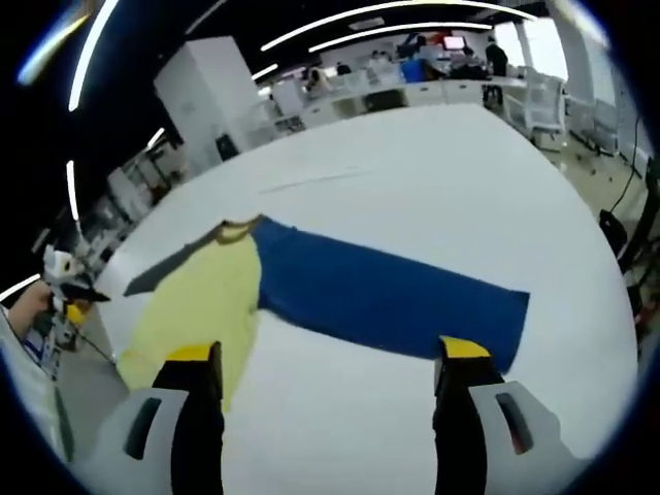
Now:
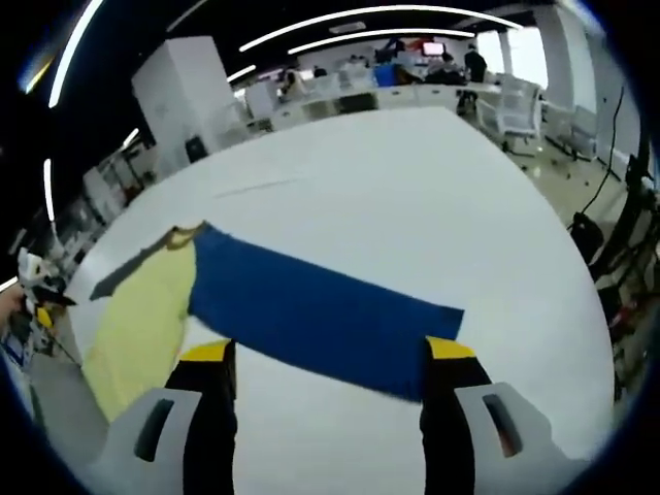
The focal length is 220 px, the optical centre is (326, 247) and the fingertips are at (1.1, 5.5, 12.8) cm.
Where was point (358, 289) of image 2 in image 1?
[431, 276]
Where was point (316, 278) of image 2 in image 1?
[388, 267]
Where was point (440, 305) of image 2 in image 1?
[511, 290]
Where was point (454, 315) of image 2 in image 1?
[522, 299]
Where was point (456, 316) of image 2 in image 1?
[523, 299]
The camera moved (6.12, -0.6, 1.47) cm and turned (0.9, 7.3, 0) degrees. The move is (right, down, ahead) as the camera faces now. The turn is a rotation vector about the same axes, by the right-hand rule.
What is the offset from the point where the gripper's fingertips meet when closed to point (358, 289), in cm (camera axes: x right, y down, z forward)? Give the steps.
Match in image 1: (431, 276)
Lens distortion: too large to triangulate
Depth by eye ≈ 21.1 cm
Right of the camera = (x - centre x) × depth / focal length = (358 - 326) × 21.1 / 220 = 3.1 cm
Down from the camera = (y - centre y) × depth / focal length = (289 - 247) × 21.1 / 220 = 4.0 cm
Offset = (right, down, depth) - fingertips = (3.1, 4.0, 21.1) - (1.1, 5.5, 12.8) = (2.0, -1.5, 8.3) cm
Between the fingers? no
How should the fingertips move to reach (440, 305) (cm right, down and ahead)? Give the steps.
Match in image 1: (511, 290)
Lens distortion: too large to triangulate
Depth by eye ≈ 17.1 cm
Right of the camera ≈ 10.1 cm
Down from the camera ≈ 5.2 cm
Offset = (right, down, depth) - fingertips = (10.1, 5.2, 17.1) - (1.1, 5.5, 12.8) = (9.0, -0.3, 4.3) cm
Between the fingers? no
